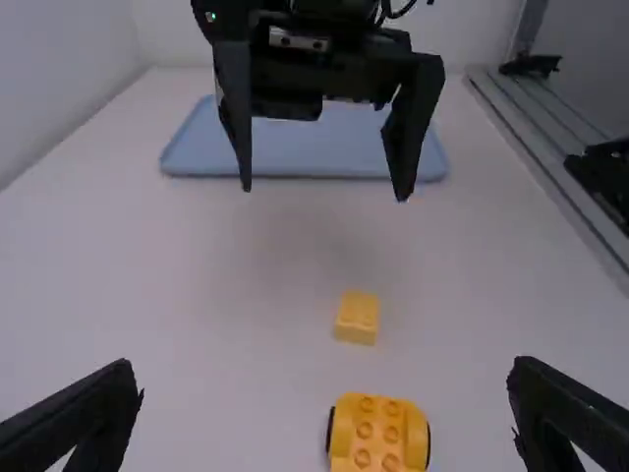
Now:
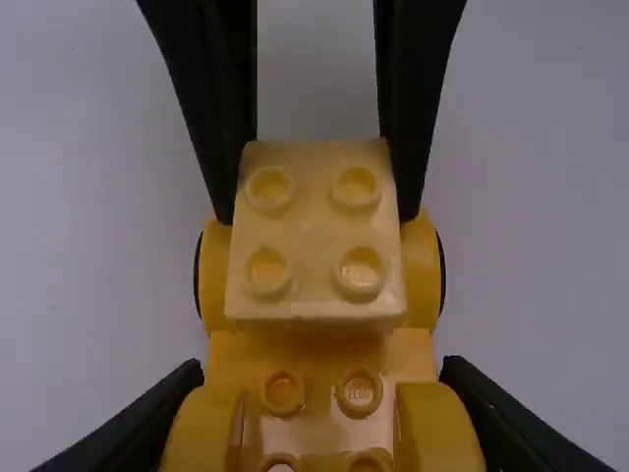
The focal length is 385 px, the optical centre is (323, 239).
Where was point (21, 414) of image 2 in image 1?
out of view
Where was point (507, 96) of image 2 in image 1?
[451, 322]
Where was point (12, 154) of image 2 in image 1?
[196, 370]
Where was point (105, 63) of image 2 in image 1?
[231, 306]
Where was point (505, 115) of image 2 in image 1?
[450, 335]
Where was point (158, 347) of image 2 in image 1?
out of view
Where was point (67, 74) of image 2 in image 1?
[212, 315]
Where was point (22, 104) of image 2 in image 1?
[193, 336]
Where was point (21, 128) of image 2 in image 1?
[197, 352]
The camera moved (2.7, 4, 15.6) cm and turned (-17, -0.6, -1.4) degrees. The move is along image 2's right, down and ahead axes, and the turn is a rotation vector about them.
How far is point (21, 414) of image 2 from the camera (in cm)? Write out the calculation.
In image 1: out of view, so can't triangulate
Depth by eye ≈ 9.8 cm
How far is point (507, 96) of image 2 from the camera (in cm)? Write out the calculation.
In image 1: (451, 322)
Lens distortion: small
With the camera's turn undone = (451, 322) rotated by (17, 0.6, 1.4) degrees = (452, 210)
Shift in y = 210 - 96 = 114 px
Pixels from centre = 210 - 239 = -29 px
Depth = (focal length × move down - pixels from centre × move ahead) / shift = (385 × 4 - (-29) × 15.6) / 114 = (1540 - (-452.4)) / 114 = 1992.4 / 114 = 17.5 cm
